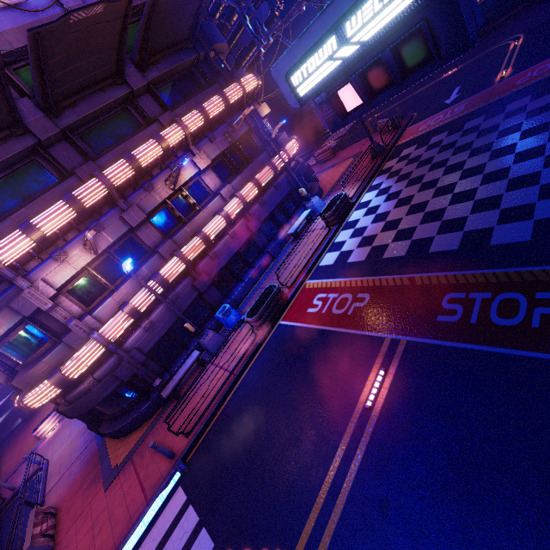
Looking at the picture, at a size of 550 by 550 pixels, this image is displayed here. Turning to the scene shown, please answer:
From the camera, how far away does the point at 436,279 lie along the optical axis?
348 inches

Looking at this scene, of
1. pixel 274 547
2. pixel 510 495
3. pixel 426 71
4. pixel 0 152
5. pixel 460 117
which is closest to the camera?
pixel 426 71

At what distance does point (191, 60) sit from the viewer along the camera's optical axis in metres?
15.8

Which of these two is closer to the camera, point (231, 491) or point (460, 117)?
point (231, 491)

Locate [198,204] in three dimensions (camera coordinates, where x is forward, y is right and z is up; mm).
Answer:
(15461, -4324, 3938)

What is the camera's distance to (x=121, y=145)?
1320 cm

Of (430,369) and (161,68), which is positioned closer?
(430,369)

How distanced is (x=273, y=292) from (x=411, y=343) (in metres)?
6.63

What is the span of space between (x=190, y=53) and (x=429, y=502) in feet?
69.6

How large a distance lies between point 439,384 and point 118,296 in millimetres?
12875

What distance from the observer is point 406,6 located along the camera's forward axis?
149 inches

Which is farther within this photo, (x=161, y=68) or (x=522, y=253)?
(x=161, y=68)

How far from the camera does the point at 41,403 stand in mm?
11469

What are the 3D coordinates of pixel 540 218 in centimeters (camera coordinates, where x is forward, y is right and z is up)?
(807, 778, 165)

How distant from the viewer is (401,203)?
13.7m

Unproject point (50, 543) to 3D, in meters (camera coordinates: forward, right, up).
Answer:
(10.87, -8.88, -10.61)

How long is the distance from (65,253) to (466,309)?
14.8m

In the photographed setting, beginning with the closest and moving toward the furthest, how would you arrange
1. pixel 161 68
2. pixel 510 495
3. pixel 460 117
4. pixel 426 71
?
pixel 426 71
pixel 510 495
pixel 161 68
pixel 460 117

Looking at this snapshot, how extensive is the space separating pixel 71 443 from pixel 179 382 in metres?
9.90

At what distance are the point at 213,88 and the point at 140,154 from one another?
6.96 metres

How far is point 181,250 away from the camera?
1398 cm

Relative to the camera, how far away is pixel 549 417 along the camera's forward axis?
4969mm

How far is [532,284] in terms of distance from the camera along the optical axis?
6.86 meters
